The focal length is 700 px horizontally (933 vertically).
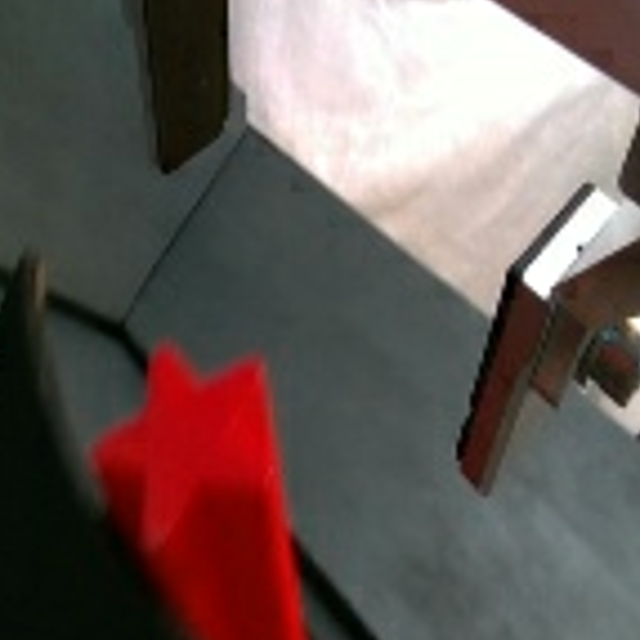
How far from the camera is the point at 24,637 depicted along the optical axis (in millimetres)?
134

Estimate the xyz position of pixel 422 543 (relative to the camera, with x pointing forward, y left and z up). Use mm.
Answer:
(367, -54, -89)

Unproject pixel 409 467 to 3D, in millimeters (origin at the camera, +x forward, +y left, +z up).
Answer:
(399, -51, -64)

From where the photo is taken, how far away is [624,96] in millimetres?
555

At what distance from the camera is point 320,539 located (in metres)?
0.365

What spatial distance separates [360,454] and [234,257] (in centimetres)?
16.2

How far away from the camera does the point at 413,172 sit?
2.050ft

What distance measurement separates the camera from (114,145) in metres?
0.475

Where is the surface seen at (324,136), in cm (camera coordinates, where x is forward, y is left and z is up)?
(67.6, -0.3, 12.8)

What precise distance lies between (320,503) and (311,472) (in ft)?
0.058

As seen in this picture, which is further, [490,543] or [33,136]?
[33,136]

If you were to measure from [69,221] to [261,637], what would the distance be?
32.9cm

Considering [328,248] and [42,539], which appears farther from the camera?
[328,248]

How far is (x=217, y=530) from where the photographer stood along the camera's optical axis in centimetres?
12.8

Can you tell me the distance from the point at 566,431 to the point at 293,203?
241mm

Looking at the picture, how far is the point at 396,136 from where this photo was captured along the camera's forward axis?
2.113ft

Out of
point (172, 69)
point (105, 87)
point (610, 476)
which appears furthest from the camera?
point (105, 87)

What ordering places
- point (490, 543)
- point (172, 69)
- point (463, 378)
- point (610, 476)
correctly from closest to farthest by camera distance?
point (172, 69) < point (490, 543) < point (610, 476) < point (463, 378)

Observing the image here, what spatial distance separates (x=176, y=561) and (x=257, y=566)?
0.018m

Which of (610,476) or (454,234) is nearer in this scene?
(610,476)

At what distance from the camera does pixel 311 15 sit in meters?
0.720

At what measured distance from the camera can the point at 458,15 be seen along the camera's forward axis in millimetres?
654

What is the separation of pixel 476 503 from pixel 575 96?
0.301 meters
